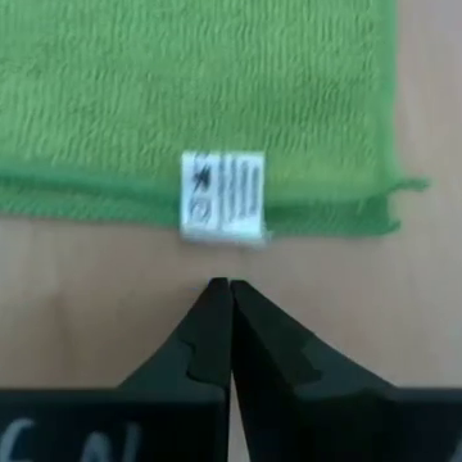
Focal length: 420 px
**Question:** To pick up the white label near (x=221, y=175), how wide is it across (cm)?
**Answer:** The white label near (x=221, y=175): about 1.9cm.

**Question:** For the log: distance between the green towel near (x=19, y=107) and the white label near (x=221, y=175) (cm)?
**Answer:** They're about 4.9cm apart.

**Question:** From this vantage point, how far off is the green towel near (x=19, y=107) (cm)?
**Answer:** The green towel near (x=19, y=107) sits about 9.6cm away.

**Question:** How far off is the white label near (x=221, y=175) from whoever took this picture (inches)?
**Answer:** The depth is 3.8in.

